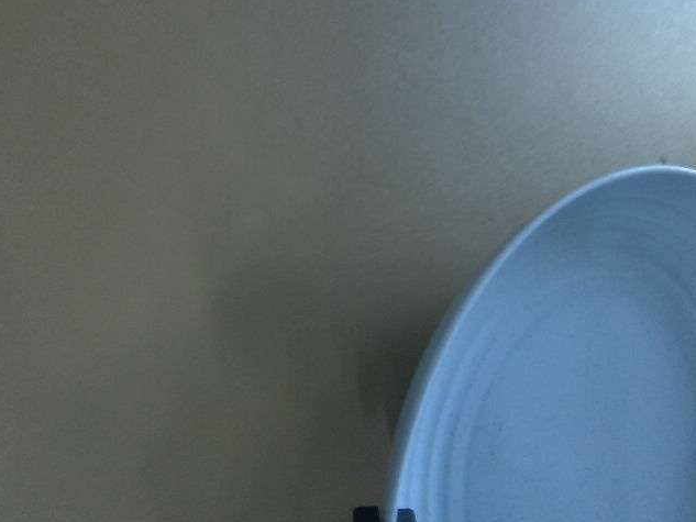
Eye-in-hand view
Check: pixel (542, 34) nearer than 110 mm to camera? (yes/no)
no
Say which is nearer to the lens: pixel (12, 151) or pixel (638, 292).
The nearer to the camera, of pixel (12, 151) and pixel (638, 292), is pixel (12, 151).
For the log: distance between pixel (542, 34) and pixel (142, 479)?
Pixel (542, 34) and pixel (142, 479) sit about 216 mm from each other.
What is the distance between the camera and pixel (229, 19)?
Measured from the camera, pixel (229, 19) is 158 mm away.
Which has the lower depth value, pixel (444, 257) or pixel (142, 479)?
Between pixel (142, 479) and pixel (444, 257), the nearer to the camera turns out to be pixel (142, 479).
